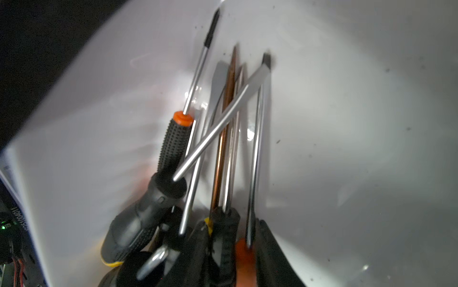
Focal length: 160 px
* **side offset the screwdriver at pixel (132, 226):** Left by 60 mm
